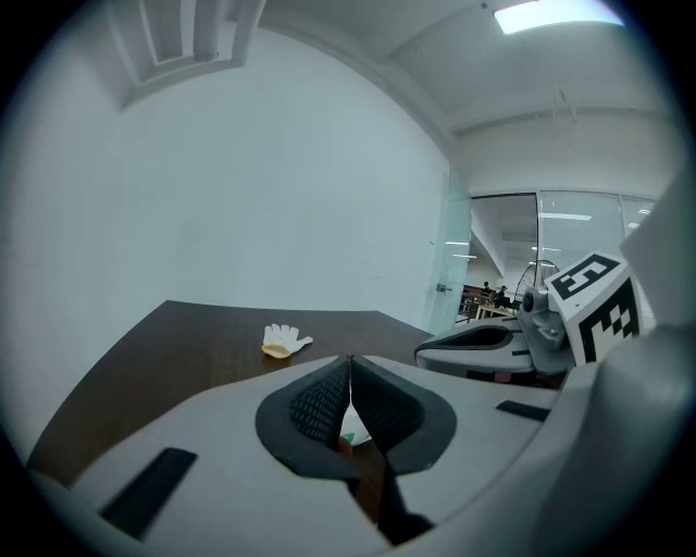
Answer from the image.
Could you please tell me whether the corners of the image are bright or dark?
They are dark.

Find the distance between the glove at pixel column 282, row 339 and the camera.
0.494 m

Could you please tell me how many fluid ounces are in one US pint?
There are 16 US fluid ounces in one US pint.

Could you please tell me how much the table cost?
Sorry, the photo can't show that.

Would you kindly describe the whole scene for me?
A wide, fisheye view shows a dark brown table against a plain pale wall, with a white and yellow glove lying on it. Grey gripper jaws with black pads fill the foreground, and another similar gripper with black-and-white square markers is on the right. Behind it, a glass door and glass panels look out onto another room.

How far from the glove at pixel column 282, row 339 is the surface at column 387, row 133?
1.579 m

